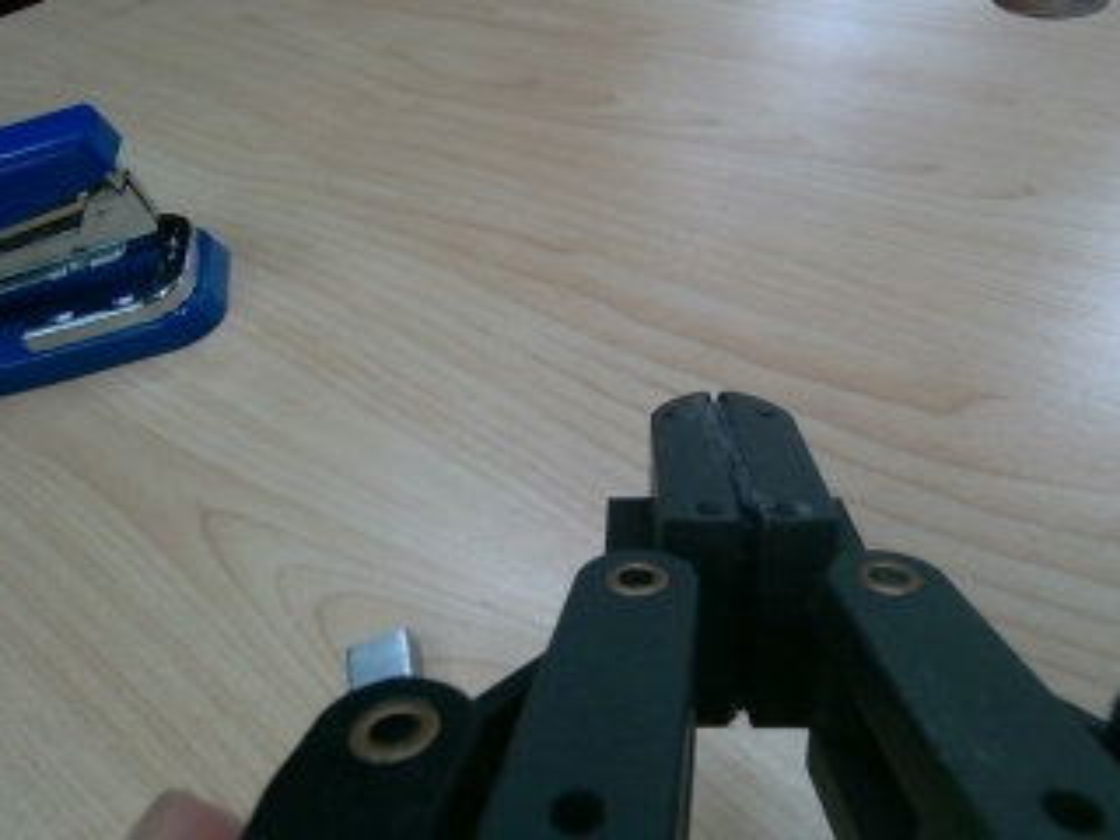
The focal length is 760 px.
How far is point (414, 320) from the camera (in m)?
0.232
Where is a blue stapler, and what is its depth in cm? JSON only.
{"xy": [71, 278], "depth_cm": 22.6}
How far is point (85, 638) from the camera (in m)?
0.168
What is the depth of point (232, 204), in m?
0.289
